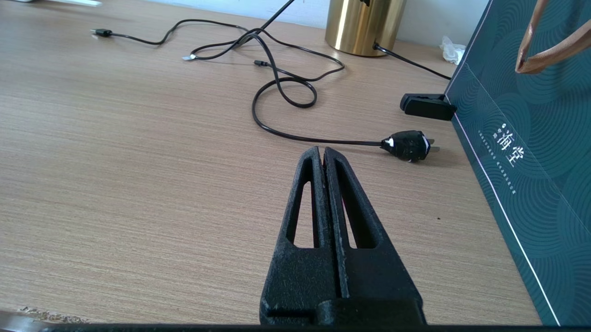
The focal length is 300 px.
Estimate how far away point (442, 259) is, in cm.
22.8
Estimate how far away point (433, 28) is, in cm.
58.5
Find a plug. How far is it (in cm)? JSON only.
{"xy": [407, 144], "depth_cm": 30.8}
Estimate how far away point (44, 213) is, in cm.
21.6
